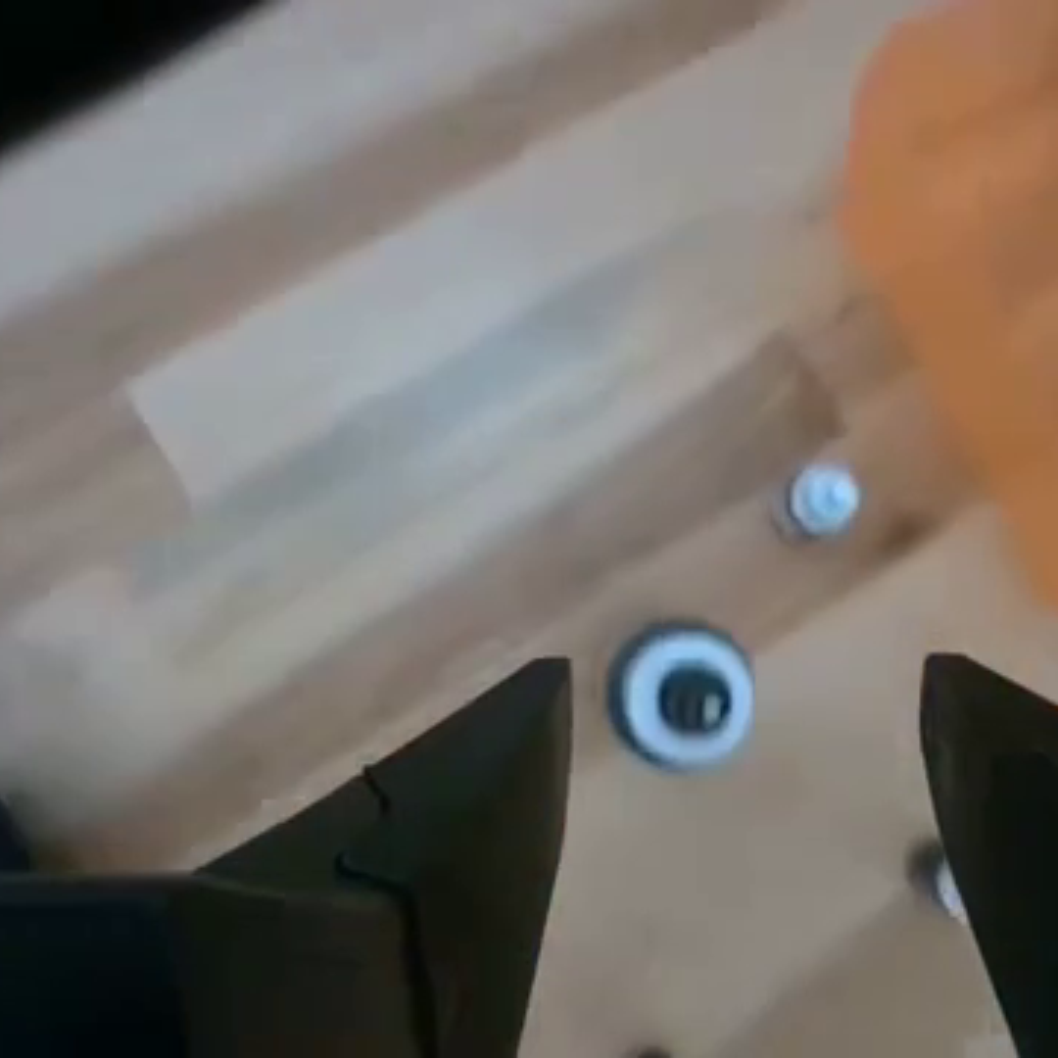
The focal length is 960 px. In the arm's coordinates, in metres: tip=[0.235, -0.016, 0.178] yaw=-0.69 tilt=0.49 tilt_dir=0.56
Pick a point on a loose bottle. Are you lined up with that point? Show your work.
Loose bottle: pixel (683, 697)
Spot straight below the gripper: (642, 677)
Error right in the image ~ 0.009 m
Error up in the image ~ -0.004 m
Image right, in the arm's axes = (cos(yaw), sin(yaw)) = (cos(-0.69), sin(-0.69)) = (0.771, -0.637)
Image up, in the arm's axes = (-sin(yaw), cos(yaw)) = (0.637, 0.771)
Move = error right * image right + error up * image up = 0.009 * (0.771, -0.637) + (-0.004) * (0.637, 0.771) = (0.004, -0.009) m
Target = tip + move = (0.235, -0.016) + (0.004, -0.009) = (0.239, -0.025) m
Distance to move = sqrt(0.004**2 + (-0.009)**2) = 0.010 m
Lined up (within 0.02 m)? 0.010 < 0.02, so yes
